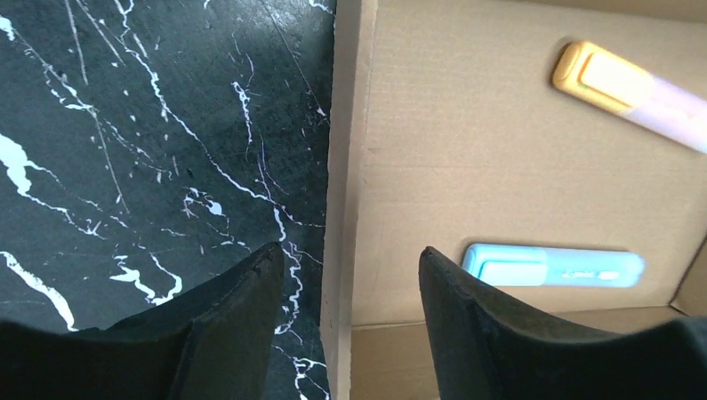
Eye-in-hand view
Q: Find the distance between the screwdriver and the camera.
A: No screwdriver in view, so I can't say.
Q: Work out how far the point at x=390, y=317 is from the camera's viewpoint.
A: It's roughly 22.8 cm from the lens.
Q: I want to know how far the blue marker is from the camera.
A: 21.5 cm, roughly.
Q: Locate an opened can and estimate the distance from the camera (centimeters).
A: This photo doesn't show any opened can.
